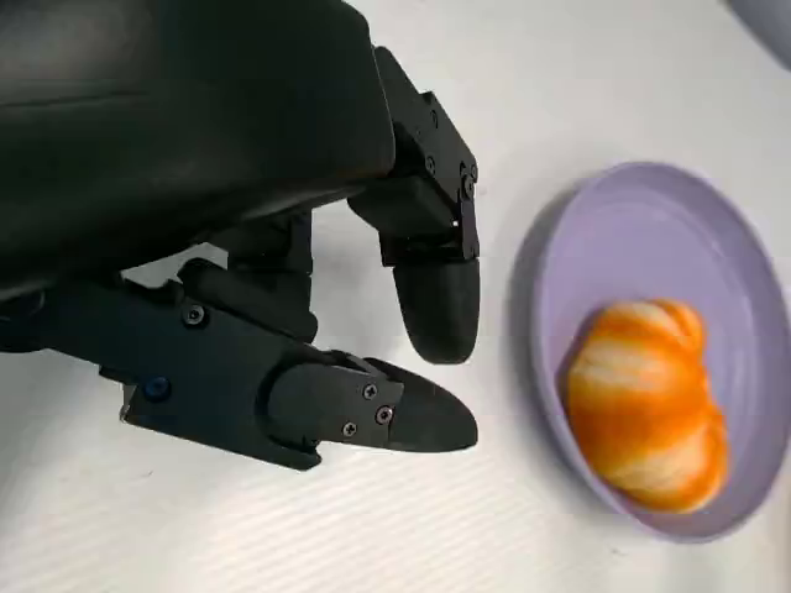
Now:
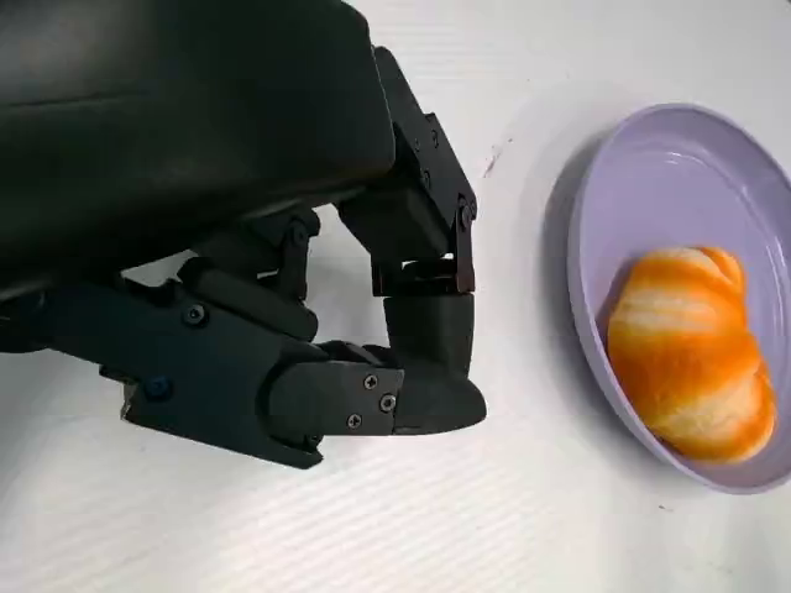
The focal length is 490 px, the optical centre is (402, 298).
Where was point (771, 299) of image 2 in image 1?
[734, 351]
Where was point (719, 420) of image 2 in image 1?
[669, 474]
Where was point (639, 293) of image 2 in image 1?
[599, 348]
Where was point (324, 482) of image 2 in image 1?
[281, 519]
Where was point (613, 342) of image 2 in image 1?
[571, 395]
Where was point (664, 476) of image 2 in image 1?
[617, 521]
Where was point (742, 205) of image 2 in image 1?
[711, 258]
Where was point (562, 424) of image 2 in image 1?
[520, 468]
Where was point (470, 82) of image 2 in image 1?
hidden
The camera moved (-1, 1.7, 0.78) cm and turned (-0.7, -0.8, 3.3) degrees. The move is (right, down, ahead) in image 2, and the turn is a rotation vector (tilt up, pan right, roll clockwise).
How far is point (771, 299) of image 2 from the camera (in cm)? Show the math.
Same point in image 1: (734, 351)
Lens distortion: small
Without the rotation = (734, 351) rotated by (0.7, 0.8, -3.3) degrees = (746, 326)
Disparity in y = 326 - 299 = 27 px
Pixels from centre = 326 - 298 = 28 px
Depth = (focal length * move down - pixels from centre * move ahead) / disparity = (490 * 1.7 - 28 * 0.78) / 27 = (833 - 21.84) / 27 = 811.16 / 27 = 30.0 cm
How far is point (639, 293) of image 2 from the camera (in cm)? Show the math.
Same point in image 1: (599, 348)
Lens distortion: small
Without the rotation = (599, 348) rotated by (0.7, 0.8, -3.3) degrees = (609, 331)
Disparity in y = 331 - 293 = 38 px
Pixels from centre = 331 - 298 = 33 px
Depth = (focal length * move down - pixels from centre * move ahead) / disparity = (490 * 1.7 - 33 * 0.78) / 38 = (833 - 25.74) / 38 = 807.26 / 38 = 21.2 cm
